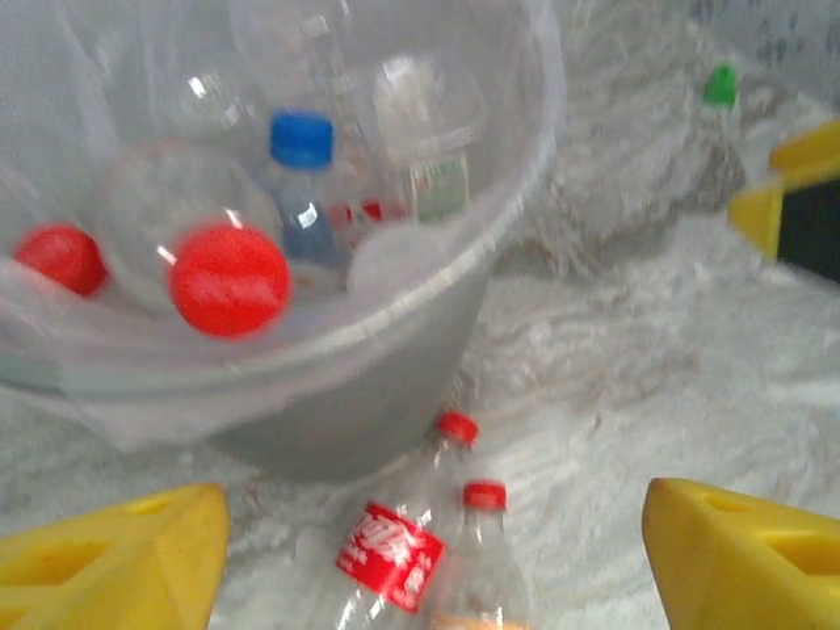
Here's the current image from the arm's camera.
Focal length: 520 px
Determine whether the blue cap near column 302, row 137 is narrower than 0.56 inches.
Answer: no
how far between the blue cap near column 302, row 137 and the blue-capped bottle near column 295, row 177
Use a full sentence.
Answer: The estimated distance from the blue-capped bottle near column 295, row 177 to the blue cap near column 302, row 137 is 0.7 inches.
